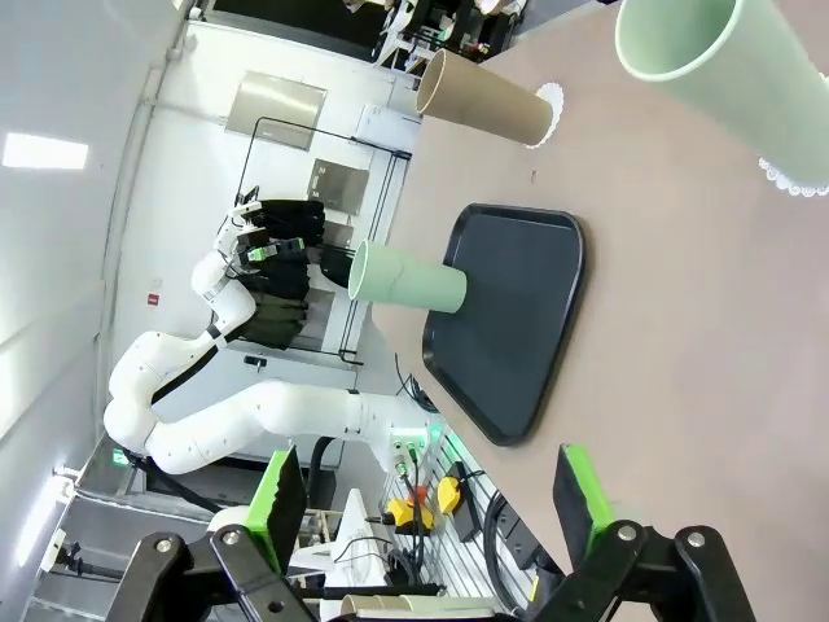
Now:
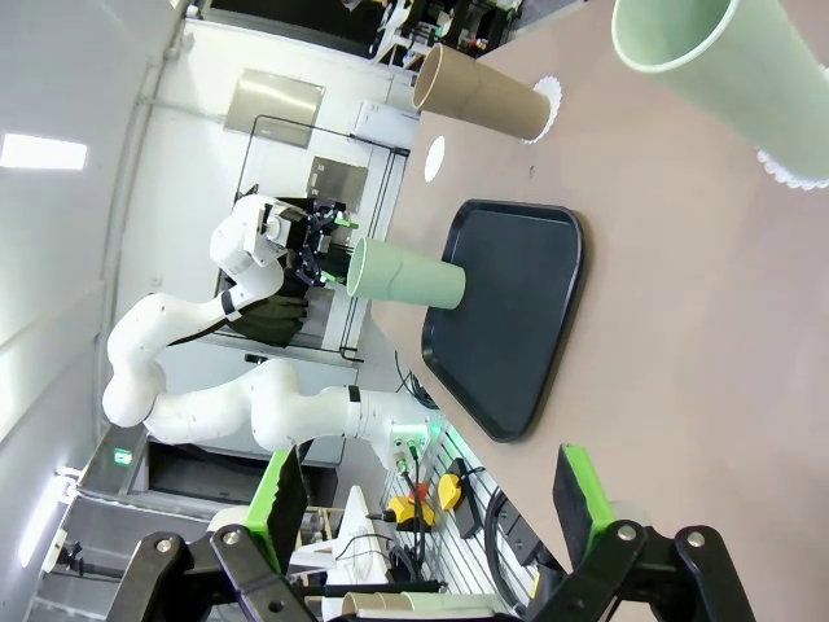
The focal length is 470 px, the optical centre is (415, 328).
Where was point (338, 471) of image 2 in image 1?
[337, 473]
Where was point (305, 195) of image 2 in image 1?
[305, 197]
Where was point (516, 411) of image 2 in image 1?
[516, 415]
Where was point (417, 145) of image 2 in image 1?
[419, 149]
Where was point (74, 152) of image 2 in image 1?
[76, 152]
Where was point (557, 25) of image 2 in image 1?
[560, 30]
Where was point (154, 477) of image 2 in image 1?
[152, 478]
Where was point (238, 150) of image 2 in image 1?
[240, 152]
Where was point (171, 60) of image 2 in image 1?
[174, 61]
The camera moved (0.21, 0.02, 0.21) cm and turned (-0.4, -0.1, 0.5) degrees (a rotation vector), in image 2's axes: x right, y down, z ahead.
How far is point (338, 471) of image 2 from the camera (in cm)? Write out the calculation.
Match in image 1: (337, 473)
Lens distortion: small
Without the rotation = (337, 473) rotated by (0.4, 0.1, -0.5) degrees = (339, 470)
Shift in x = 339 - 338 = 1 px, too small to triangulate
Estimated depth ~ 453.0 cm
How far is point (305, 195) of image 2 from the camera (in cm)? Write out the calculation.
Match in image 1: (305, 197)
Lens distortion: small
Without the rotation = (305, 197) rotated by (0.4, 0.1, -0.5) degrees = (304, 194)
Shift in x = 304 - 305 = -1 px, too small to triangulate
Estimated depth ~ 408.4 cm
